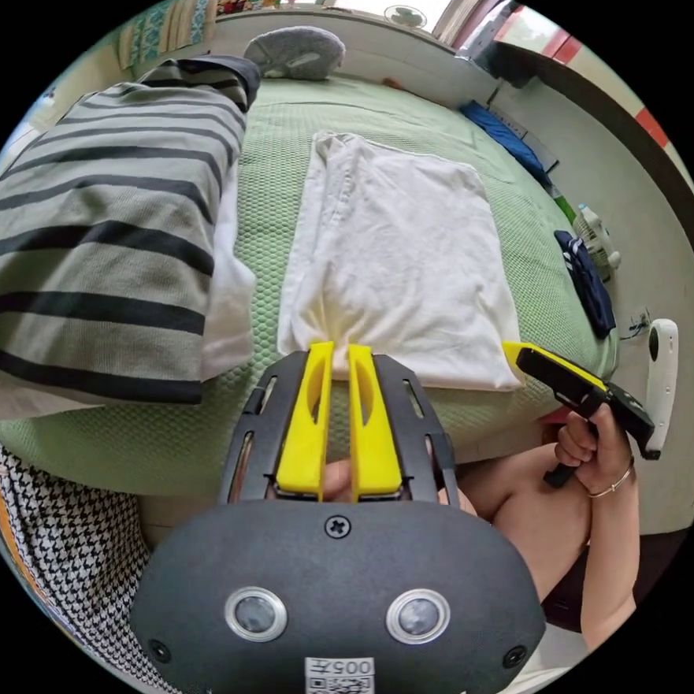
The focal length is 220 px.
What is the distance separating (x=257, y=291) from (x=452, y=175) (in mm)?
424

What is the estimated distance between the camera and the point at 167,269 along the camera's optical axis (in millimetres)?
84

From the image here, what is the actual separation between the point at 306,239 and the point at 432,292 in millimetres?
145

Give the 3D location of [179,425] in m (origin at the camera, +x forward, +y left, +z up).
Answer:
(0.153, 0.148, -0.068)

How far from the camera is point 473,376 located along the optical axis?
21.0 centimetres

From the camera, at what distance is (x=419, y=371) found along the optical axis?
0.20 m

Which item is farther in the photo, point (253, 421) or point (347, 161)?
point (347, 161)

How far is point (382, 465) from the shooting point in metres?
0.07

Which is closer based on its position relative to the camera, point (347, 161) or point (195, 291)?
point (195, 291)

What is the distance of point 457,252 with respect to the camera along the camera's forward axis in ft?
0.83

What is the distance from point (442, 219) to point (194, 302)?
0.32 metres

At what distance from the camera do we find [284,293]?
19.1 cm

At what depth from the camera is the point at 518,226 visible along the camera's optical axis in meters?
0.33

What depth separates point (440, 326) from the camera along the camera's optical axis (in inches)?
8.49

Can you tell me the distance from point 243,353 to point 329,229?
6.27 inches

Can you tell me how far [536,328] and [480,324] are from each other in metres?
0.13

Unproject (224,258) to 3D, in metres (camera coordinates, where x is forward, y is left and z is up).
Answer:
(0.122, 0.078, 0.057)

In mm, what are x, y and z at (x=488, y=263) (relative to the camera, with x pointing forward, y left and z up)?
(264, -201, 120)

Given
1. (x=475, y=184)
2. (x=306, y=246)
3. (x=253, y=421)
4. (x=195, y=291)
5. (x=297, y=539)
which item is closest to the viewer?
(x=297, y=539)

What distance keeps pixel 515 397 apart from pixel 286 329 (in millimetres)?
283

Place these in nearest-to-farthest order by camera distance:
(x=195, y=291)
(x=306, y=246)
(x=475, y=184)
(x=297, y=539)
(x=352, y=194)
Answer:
(x=297, y=539) → (x=195, y=291) → (x=306, y=246) → (x=352, y=194) → (x=475, y=184)

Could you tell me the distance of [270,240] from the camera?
0.21m

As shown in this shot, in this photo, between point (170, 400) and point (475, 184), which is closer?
point (170, 400)
